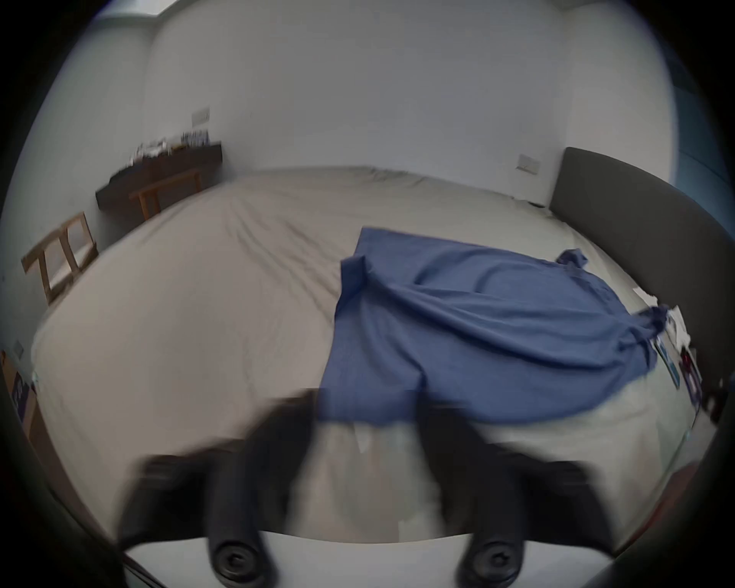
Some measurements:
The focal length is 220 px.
[INFO] 3D dist the spot at [245, 398] to the spot at [522, 249]: 45.7cm
[INFO] camera-to-spot at [388, 131] distance: 94.5cm
[INFO] the spot at [388, 131] ↔ the spot at [370, 130] distance: 9.6cm
[INFO] distance the spot at [282, 112] to the spot at [466, 159]: 106.7cm
[INFO] more remote of the spot at [466, 159] and the spot at [425, 113]: The spot at [466, 159]
[INFO] deeper of the spot at [282, 112] and the spot at [245, 398]: The spot at [282, 112]
[INFO] more distant: the spot at [370, 130] or the spot at [522, 249]: The spot at [370, 130]
